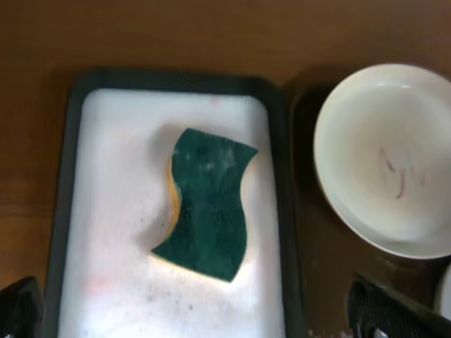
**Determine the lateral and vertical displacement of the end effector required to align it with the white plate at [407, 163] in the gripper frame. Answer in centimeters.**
The gripper should go 21.0 centimeters to the right and 5.4 centimeters down.

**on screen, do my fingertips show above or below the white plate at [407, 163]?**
In the 2D image, the fingertips are below the white plate at [407, 163].

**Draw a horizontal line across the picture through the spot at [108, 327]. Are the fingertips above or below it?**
The fingertips appear above the spot at [108, 327] in the picture.

